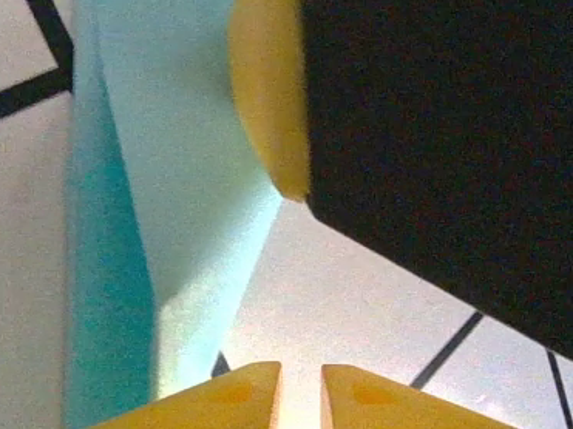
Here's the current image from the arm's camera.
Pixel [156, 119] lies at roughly 0.106 m from the camera.
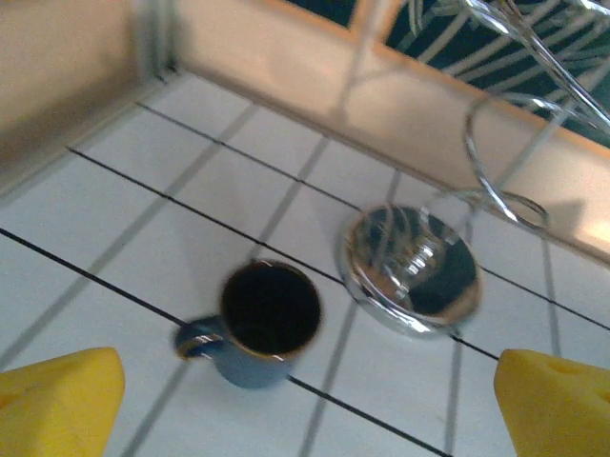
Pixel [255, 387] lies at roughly 0.261 m from the camera.
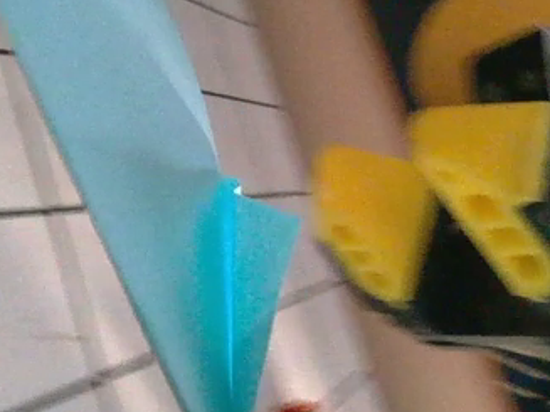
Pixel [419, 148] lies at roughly 0.198 m from the camera.
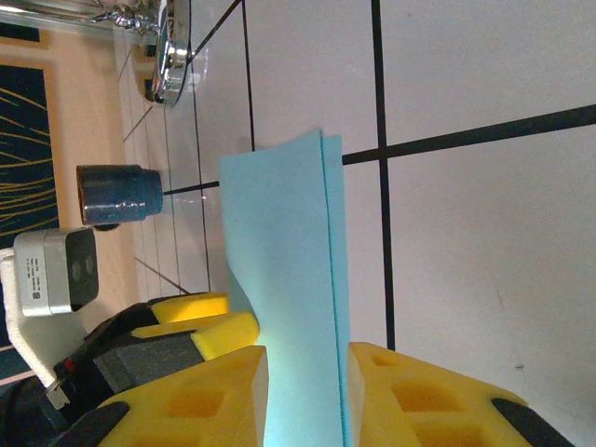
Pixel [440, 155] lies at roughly 0.106 m from the camera.
